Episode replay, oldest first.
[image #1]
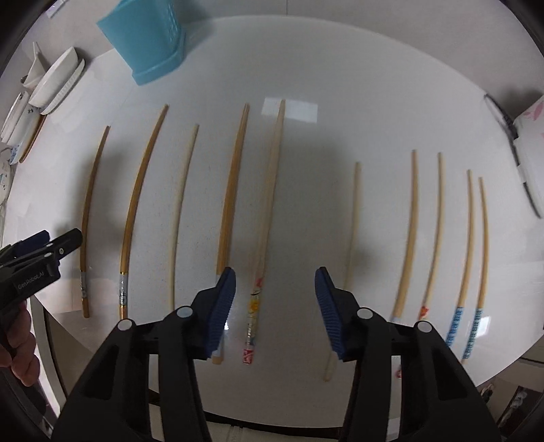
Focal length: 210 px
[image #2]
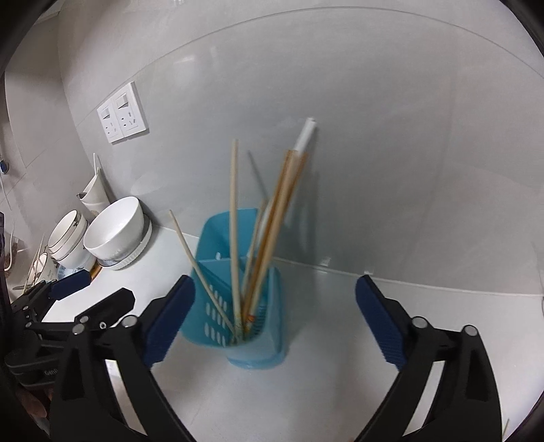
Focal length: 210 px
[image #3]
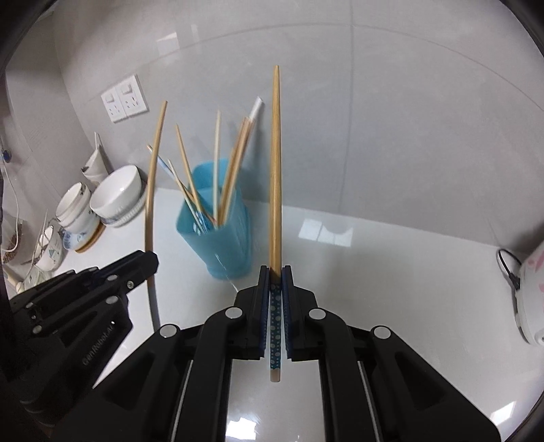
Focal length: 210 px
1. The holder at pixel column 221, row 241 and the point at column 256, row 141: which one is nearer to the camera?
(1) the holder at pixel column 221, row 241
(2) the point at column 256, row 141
(1) the holder at pixel column 221, row 241
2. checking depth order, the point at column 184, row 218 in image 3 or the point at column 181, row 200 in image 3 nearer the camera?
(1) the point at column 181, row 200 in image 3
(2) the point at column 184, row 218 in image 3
(2) the point at column 184, row 218 in image 3
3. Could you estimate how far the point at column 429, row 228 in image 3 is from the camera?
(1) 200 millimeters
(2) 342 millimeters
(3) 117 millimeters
(2) 342 millimeters
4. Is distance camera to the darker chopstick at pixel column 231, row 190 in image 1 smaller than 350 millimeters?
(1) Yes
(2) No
(1) Yes
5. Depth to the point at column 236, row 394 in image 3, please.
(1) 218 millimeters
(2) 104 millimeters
(1) 218 millimeters
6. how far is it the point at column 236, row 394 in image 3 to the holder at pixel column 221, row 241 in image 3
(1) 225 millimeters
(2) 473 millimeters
(1) 225 millimeters
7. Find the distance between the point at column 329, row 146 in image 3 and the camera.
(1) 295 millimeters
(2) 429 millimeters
(1) 295 millimeters
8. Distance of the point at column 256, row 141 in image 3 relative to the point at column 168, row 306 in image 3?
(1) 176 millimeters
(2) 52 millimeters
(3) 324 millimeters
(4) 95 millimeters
(3) 324 millimeters
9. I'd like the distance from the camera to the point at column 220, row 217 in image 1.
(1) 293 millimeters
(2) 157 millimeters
(2) 157 millimeters
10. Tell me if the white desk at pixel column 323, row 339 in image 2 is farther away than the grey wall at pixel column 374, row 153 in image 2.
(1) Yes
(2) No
(1) Yes
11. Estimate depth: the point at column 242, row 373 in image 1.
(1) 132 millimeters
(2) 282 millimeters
(1) 132 millimeters
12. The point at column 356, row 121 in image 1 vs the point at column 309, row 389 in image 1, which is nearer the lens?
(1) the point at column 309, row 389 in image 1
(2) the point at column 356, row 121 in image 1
(1) the point at column 309, row 389 in image 1
